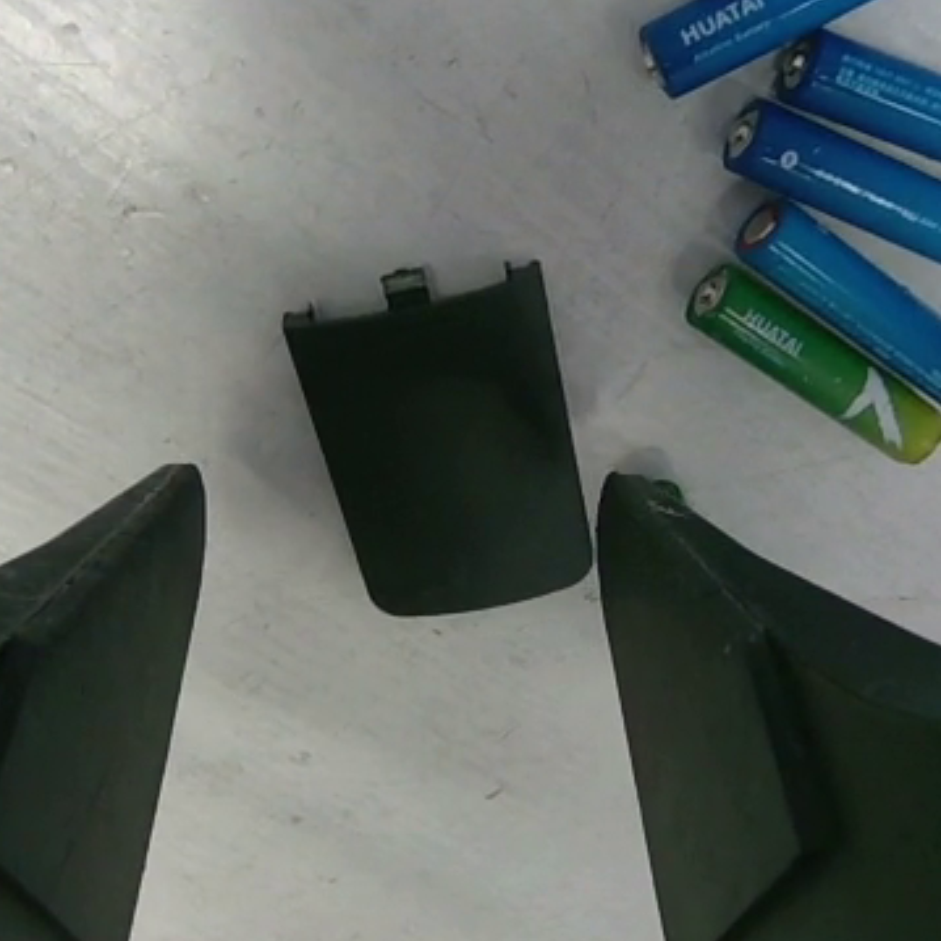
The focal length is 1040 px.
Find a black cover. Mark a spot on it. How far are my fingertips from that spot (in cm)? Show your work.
Where the fingertips would meet: pixel (396, 496), depth ≈ 14.9 cm
Black cover: pixel (436, 402), depth ≈ 15.3 cm
Ahead = object depth - fingertip depth = 15.3 - 14.9 = 0.4 cm
Right of the fingertips ≈ 0.6 cm
Down from the fingertips ≈ -1.3 cm
Distance = sqrt(ahead^2 + right^2 + down^2) = sqrt(0.4^2 + 0.6^2 + (-1.3)^2) = 1.5 cm
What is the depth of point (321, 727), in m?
0.193
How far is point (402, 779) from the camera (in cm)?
19.9
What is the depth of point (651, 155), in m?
0.142
